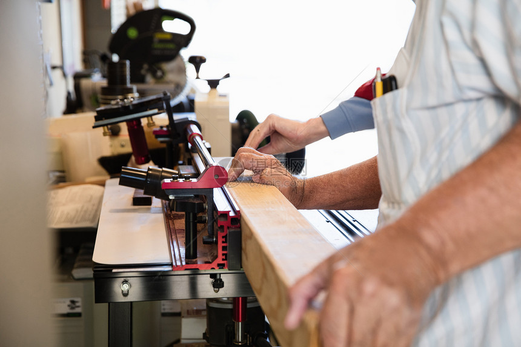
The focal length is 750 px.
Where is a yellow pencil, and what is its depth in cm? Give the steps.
Pixel: (378, 83)
Endpoints: (378, 67), (378, 97)
Size in pixels = 97 − 67 = 30 px
True size ≈ 6.0 cm
Distance from the camera = focal length × true size / size in pixels = 750 × 6.0 / 30 = 150.0 cm
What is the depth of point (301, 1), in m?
1.62
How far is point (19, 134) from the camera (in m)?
1.31
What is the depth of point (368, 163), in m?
2.17
